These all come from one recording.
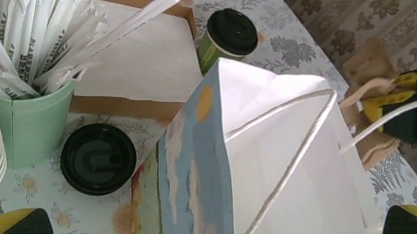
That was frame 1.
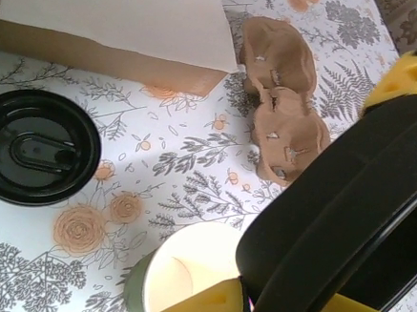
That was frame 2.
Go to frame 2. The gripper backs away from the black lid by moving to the right.
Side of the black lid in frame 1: left.
